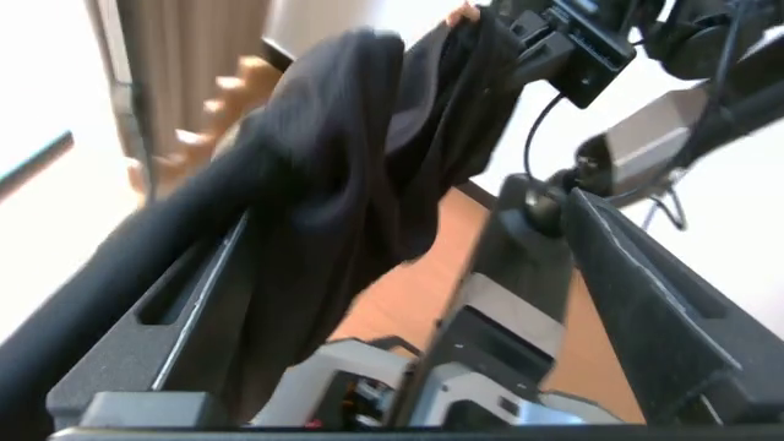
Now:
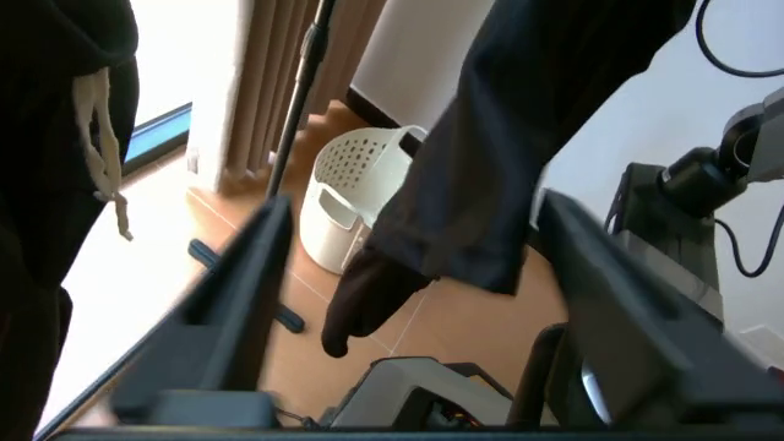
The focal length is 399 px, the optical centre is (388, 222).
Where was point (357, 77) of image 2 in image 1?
[272, 29]
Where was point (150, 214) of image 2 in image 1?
[54, 220]
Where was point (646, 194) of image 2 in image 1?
[509, 217]
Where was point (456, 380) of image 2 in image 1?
[378, 355]
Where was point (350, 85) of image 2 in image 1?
[264, 38]
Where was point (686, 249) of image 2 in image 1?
[540, 276]
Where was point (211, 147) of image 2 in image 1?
[104, 144]
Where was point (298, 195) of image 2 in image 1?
hidden
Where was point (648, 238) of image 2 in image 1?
[499, 275]
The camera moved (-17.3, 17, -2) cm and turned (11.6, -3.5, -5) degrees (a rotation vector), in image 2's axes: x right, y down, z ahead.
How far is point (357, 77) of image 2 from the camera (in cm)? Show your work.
Same point in image 1: (272, 29)
Lens distortion: small
With the camera's turn undone = (272, 29) rotated by (-11.6, 3.5, 5) degrees = (318, 115)
Disparity in x = 318 − 357 = -39 px
Pixels from centre = 318 − 388 = -70 px
Depth = (focal length × move right − pixels from centre × move ahead) / disparity = (399 × (-17.3) − (-70) × (-2)) / (-39) = (-6902.7 − 140) / (-39) = -7042.7 / (-39) = 180.6 cm
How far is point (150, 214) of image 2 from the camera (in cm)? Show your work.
Same point in image 1: (54, 220)
Lens distortion: small
With the camera's turn undone = (54, 220) rotated by (-11.6, 3.5, 5) degrees = (88, 272)
Disparity in x = 88 − 150 = -62 px
Pixels from centre = 88 − 388 = -300 px
Depth = (focal length × move right − pixels from centre × move ahead) / disparity = (399 × (-17.3) − (-300) × (-2)) / (-62) = (-6902.7 − 600) / (-62) = -7502.7 / (-62) = 121.0 cm
